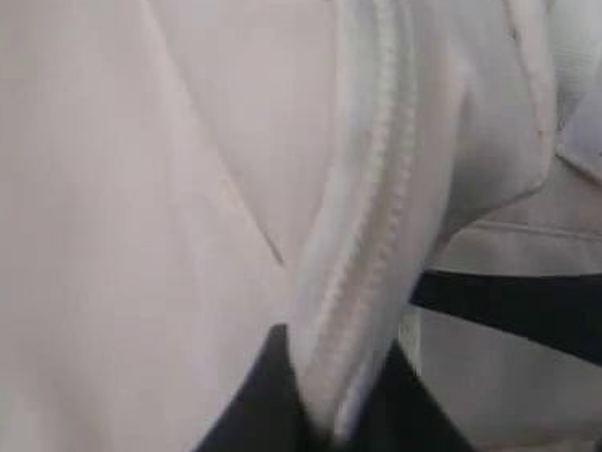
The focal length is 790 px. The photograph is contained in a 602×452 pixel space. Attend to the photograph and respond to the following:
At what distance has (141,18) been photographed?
0.749 feet

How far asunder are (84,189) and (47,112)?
0.079ft

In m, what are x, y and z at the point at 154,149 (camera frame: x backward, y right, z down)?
(-0.230, -0.042, -0.022)

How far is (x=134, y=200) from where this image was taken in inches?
9.08

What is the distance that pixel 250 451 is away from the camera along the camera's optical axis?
0.08 m

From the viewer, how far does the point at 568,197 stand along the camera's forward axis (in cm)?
27.6

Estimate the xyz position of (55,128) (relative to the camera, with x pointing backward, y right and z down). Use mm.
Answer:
(-227, -70, -28)

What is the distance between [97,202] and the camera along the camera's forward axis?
230 millimetres

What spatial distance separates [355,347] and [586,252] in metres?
0.21

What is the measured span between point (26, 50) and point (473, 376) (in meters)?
0.17

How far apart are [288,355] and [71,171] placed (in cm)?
14.1

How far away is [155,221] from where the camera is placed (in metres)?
0.23

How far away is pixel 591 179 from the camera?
0.28 meters

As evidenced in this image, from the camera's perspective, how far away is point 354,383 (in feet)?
0.31

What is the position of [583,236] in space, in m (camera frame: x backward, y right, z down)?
(-0.278, 0.099, 0.004)

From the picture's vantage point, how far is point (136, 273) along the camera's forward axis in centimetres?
23.0
